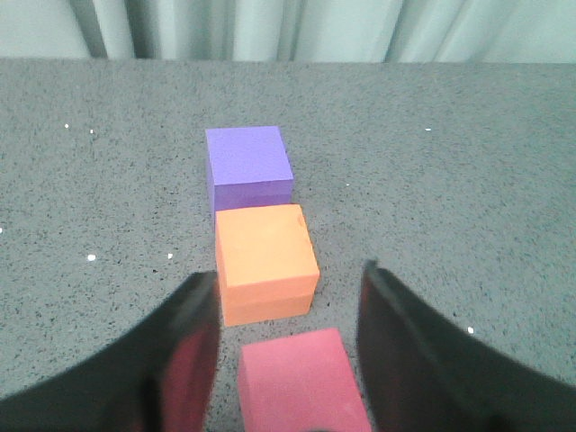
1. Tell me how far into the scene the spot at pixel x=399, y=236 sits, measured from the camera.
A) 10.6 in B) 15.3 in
B
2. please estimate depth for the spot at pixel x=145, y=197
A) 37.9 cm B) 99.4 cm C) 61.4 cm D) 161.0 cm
A
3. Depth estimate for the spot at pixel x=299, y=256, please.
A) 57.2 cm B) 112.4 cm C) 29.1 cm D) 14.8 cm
C
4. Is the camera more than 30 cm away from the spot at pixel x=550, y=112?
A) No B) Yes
B
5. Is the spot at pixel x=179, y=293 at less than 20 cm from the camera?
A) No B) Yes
B
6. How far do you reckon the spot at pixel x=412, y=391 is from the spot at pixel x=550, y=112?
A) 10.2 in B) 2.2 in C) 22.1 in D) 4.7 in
C
